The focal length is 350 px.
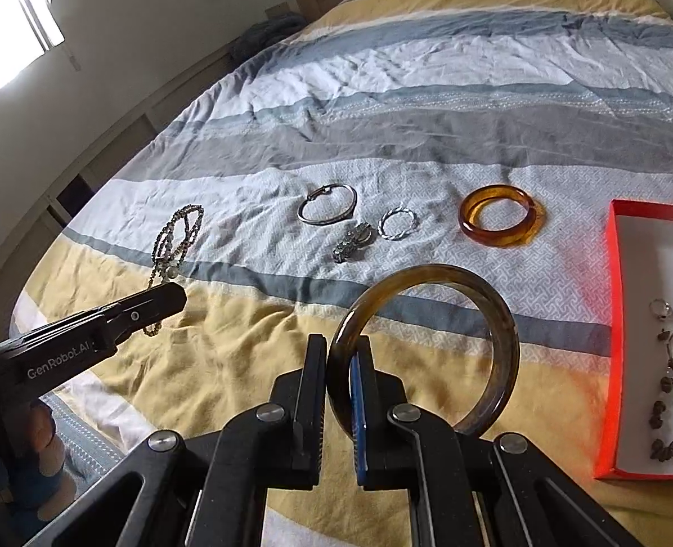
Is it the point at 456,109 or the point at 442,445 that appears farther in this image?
the point at 456,109

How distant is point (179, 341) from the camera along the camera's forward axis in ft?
1.07

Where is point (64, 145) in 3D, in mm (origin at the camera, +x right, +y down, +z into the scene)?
(-1160, -526, 1065)

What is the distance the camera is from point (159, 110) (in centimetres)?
143.9

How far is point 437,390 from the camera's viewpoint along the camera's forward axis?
22.0cm

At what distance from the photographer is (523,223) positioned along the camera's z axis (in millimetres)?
267

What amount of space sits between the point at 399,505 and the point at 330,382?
0.13 metres

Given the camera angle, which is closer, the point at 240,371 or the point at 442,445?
the point at 442,445

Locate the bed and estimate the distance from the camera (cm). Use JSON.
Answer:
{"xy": [443, 126], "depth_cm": 42.2}

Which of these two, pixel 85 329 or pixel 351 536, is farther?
pixel 351 536

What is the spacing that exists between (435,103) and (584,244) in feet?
1.13

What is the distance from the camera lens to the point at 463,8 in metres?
0.88

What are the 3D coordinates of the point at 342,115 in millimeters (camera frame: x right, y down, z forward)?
(10, -270, 551)

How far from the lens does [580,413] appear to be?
0.547 feet

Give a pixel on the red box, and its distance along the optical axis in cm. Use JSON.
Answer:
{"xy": [619, 331], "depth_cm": 16.4}

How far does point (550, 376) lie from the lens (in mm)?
192

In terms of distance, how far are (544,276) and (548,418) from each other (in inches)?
4.39

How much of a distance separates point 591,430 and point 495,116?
1.298 feet

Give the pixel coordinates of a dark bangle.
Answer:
[443, 340]

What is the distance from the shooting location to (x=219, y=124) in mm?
771
